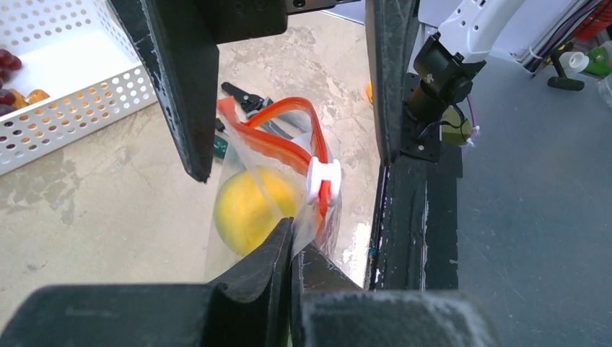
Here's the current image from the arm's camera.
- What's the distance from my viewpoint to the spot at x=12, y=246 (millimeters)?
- 343 mm
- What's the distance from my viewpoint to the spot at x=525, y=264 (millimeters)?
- 441 mm
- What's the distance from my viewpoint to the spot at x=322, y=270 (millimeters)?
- 86 mm
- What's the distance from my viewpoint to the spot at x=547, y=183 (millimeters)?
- 526 mm
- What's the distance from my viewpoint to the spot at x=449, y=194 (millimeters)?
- 479 mm
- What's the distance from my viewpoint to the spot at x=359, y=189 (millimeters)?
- 465 mm
